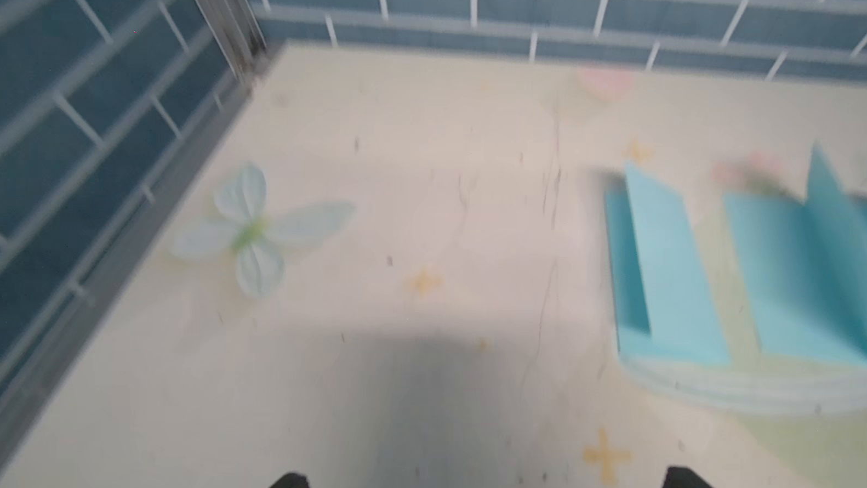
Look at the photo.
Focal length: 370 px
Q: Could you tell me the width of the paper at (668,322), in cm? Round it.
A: 6 centimeters
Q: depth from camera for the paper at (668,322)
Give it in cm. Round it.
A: 22 centimeters
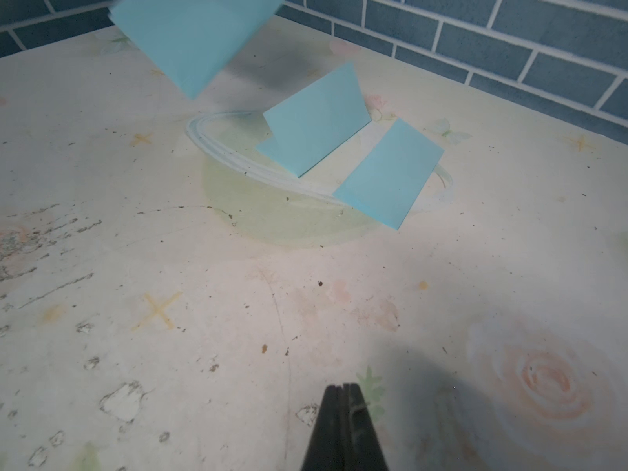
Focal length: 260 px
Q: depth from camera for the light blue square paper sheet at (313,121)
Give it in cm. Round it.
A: 26 centimeters
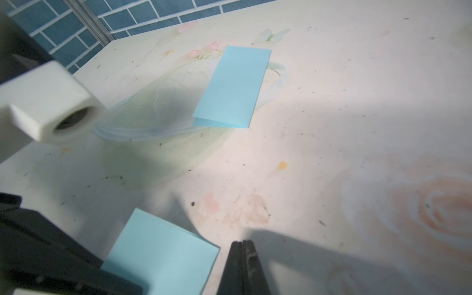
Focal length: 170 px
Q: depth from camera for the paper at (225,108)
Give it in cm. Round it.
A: 16 centimeters
